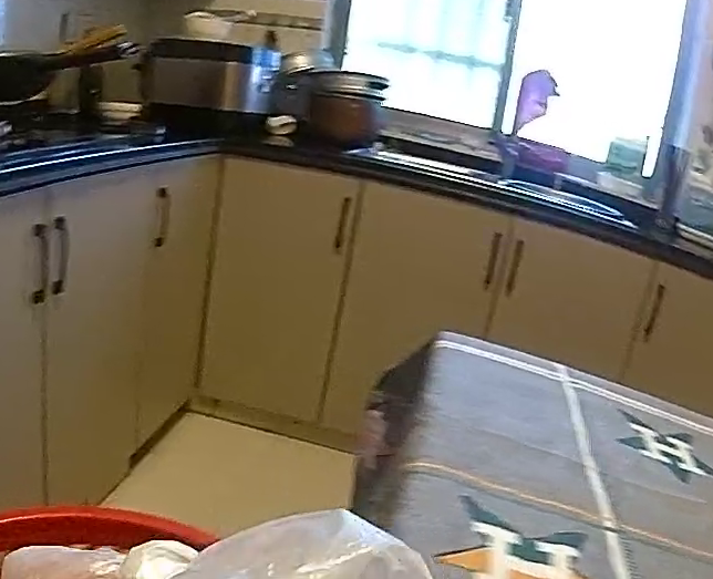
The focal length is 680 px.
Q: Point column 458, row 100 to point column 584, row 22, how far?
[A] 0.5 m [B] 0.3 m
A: [A]
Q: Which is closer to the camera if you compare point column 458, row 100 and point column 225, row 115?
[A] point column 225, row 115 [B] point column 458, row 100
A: [A]
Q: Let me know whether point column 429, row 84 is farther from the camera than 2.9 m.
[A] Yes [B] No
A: [B]
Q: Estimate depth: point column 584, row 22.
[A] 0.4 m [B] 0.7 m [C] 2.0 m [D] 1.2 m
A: [C]
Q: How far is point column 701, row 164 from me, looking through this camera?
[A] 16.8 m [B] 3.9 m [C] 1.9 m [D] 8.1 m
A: [C]
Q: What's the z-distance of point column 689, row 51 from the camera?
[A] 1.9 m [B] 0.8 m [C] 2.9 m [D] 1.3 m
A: [A]
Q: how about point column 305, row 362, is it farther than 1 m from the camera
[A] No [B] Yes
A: [B]
